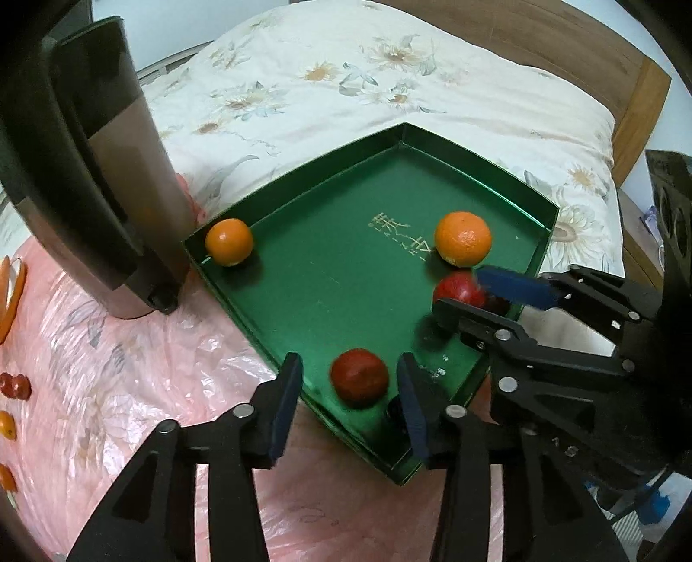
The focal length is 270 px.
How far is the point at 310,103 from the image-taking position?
0.36 metres

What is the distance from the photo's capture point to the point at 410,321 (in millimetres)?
177

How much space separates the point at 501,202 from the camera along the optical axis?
254 millimetres

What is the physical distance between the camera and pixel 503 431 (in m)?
0.07

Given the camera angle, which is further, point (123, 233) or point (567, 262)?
point (567, 262)

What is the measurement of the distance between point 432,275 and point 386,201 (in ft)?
0.30

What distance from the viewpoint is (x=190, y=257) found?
0.552 feet

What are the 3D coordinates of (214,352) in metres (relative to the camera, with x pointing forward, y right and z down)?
(0.160, -0.090, 0.041)

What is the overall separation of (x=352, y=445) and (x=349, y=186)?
0.751 ft

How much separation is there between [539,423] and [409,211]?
0.689ft

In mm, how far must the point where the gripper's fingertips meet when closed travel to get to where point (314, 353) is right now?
40

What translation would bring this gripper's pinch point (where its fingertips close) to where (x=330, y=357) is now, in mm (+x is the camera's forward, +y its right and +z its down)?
(33, -10, 6)

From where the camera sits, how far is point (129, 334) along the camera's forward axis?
170 mm

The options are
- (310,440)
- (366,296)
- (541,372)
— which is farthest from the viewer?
(366,296)

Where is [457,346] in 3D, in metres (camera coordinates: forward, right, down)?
(0.166, 0.075, 0.037)

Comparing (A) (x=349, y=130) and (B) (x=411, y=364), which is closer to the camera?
(B) (x=411, y=364)

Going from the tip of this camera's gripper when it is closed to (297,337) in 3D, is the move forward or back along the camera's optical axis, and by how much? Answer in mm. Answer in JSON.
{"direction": "forward", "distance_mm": 39}

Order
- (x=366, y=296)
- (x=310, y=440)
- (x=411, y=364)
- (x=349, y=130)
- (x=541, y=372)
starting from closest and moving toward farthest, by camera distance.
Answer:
(x=541, y=372)
(x=411, y=364)
(x=310, y=440)
(x=366, y=296)
(x=349, y=130)

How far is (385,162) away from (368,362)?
241mm

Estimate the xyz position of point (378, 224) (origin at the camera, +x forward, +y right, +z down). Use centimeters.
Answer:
(22.5, 2.7, -5.9)

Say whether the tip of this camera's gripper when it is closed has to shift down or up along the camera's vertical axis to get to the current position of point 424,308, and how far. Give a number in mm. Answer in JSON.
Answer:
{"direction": "up", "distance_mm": 23}

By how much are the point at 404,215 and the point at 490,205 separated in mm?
108

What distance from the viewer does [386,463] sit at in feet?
0.41

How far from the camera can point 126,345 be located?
163mm

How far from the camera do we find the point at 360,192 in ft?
0.81

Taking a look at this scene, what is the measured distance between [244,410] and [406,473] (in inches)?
3.30

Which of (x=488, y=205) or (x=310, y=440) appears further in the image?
(x=488, y=205)
